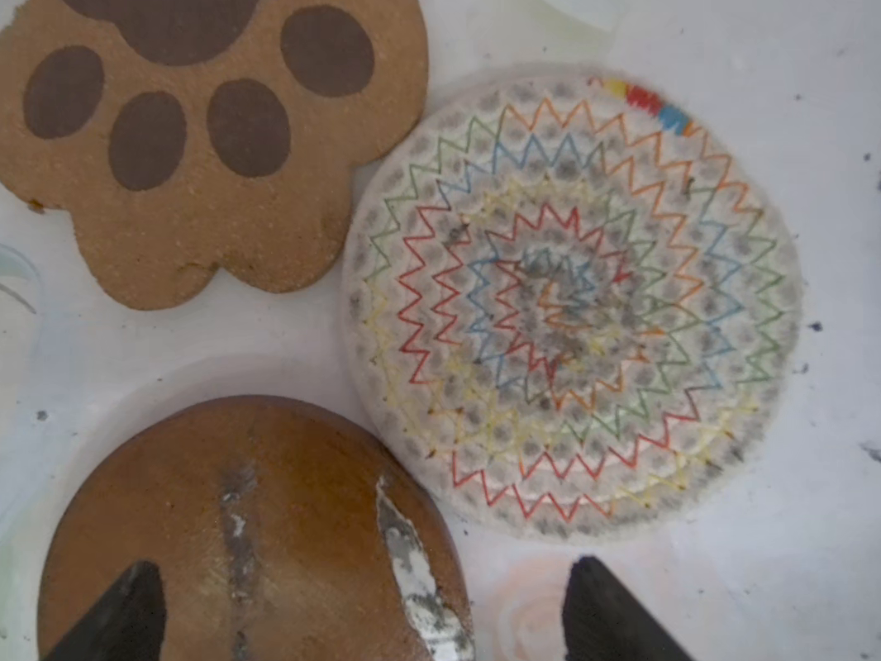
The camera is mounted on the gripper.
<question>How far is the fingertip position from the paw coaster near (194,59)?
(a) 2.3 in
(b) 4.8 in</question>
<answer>(b)</answer>
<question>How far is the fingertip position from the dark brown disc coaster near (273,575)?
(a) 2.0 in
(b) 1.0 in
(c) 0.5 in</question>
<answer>(a)</answer>
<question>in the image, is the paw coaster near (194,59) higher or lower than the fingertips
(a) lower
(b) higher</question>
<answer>(b)</answer>
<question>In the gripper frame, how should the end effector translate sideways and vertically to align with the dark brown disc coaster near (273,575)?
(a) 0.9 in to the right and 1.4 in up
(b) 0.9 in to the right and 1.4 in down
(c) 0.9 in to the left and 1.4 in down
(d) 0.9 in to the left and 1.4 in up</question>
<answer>(c)</answer>
